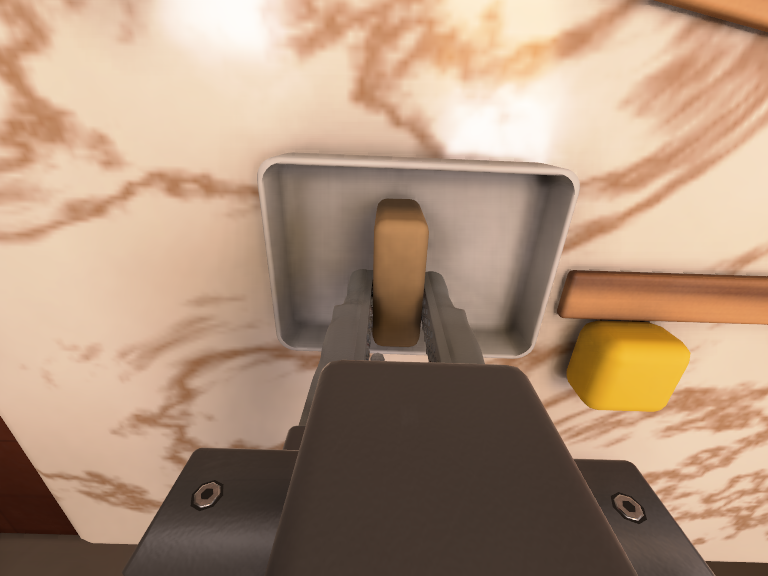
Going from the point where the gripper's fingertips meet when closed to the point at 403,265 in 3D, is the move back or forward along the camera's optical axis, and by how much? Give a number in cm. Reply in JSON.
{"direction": "back", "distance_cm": 3.6}

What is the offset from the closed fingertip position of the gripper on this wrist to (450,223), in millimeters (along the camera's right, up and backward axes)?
(29, 33, -8)

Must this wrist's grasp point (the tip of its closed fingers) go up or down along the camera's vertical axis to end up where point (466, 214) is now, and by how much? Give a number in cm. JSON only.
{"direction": "up", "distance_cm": 3.8}

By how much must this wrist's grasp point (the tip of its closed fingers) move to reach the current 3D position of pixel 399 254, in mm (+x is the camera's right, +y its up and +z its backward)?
(0, 12, 38)

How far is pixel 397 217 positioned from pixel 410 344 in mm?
57

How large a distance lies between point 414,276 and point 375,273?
0.016 metres

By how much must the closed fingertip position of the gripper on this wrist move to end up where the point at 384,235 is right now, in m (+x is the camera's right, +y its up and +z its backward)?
(-0.006, 0.019, 0.041)

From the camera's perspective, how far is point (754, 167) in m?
0.166

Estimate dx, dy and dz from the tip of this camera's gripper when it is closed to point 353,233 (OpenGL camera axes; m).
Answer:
(-0.023, 0.028, -0.011)

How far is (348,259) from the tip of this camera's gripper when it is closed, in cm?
3.5

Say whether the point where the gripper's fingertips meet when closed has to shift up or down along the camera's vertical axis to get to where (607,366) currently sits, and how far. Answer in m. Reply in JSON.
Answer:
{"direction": "down", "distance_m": 0.044}

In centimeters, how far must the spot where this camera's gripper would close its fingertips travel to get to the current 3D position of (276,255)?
6.2

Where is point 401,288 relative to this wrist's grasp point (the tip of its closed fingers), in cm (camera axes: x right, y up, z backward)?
(0.1, -0.2, 3.1)

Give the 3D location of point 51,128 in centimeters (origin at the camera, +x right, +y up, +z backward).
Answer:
(-16.2, 7.8, -16.1)

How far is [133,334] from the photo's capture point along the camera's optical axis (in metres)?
0.214

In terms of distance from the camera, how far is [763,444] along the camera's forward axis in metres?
0.252

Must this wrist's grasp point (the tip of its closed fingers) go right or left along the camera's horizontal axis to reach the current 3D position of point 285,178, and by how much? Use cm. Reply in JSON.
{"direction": "left", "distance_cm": 5.6}

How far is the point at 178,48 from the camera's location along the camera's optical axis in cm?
14.7

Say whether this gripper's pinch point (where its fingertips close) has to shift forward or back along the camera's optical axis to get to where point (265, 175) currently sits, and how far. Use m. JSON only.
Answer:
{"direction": "back", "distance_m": 0.025}
